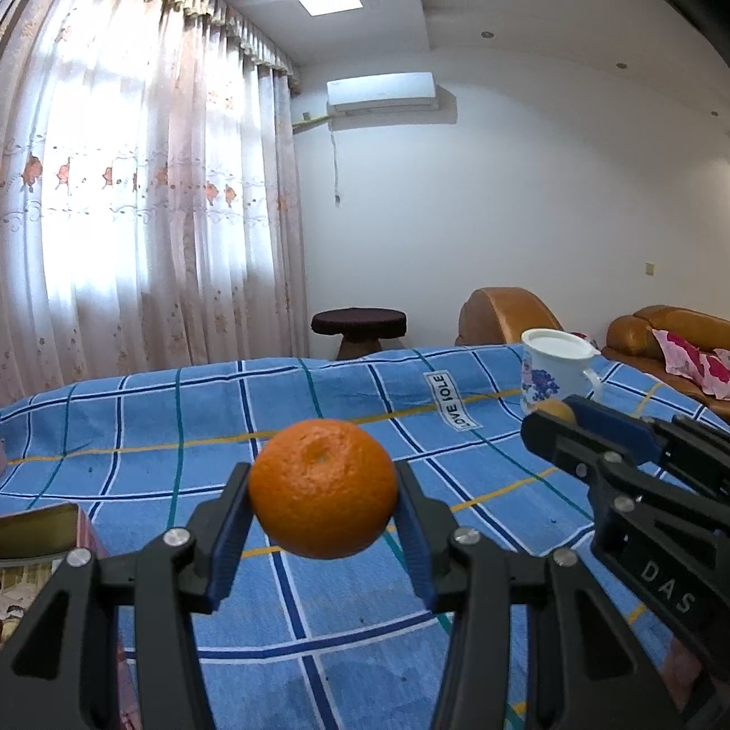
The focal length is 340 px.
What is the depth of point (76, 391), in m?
0.365
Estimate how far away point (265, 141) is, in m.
1.823
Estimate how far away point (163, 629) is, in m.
0.046
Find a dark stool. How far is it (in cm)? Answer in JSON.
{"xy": [361, 325], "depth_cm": 201.2}
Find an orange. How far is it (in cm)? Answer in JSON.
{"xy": [324, 482], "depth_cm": 9.3}
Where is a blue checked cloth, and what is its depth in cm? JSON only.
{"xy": [308, 642], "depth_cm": 14.4}
